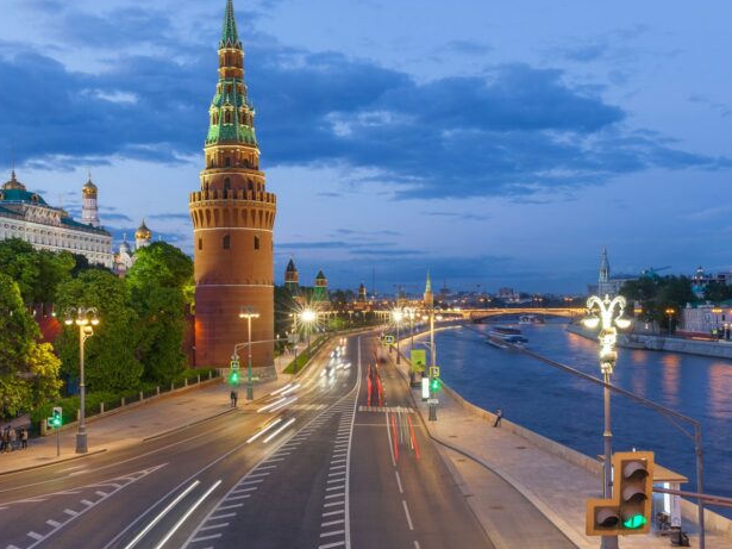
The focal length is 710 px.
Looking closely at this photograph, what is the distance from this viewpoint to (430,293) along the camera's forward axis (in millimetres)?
76531

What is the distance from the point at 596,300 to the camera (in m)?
26.0

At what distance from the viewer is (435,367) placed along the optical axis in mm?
55629

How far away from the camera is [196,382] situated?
76.3 meters

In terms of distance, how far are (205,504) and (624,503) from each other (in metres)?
18.6

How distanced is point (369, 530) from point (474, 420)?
28.8 m

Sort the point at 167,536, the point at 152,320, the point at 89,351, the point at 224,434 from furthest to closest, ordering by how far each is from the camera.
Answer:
the point at 152,320 > the point at 89,351 > the point at 224,434 > the point at 167,536

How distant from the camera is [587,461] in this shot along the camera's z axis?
35.5 meters

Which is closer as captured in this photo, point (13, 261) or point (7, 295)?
point (7, 295)

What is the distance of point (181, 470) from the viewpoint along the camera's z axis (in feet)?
117

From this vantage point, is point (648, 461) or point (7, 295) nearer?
point (648, 461)

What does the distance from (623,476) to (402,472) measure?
21082 millimetres

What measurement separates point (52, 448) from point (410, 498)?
24508 millimetres

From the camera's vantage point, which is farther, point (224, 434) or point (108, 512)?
point (224, 434)

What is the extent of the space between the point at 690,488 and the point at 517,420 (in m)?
32.2

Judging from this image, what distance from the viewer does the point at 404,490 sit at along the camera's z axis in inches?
1246

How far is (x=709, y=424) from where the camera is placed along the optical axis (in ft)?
228

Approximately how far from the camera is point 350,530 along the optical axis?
2531cm

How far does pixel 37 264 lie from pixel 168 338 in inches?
527

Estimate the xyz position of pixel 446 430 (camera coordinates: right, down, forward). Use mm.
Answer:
(5571, 10791, 48577)

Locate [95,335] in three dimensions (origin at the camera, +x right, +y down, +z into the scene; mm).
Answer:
(-21598, 4942, 56913)

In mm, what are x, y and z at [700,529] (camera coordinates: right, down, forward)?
(8639, 6600, 18097)

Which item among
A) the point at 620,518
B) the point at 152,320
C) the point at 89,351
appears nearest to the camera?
the point at 620,518
